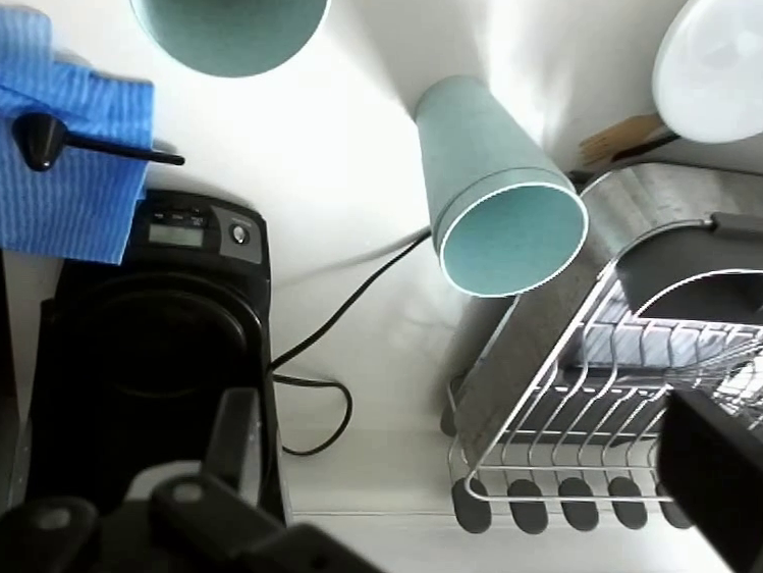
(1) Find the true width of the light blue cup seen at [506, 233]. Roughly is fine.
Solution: 78 millimetres.
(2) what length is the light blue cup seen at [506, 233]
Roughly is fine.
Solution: 138 millimetres.
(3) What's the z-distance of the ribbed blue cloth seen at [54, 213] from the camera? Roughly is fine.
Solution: 519 millimetres.
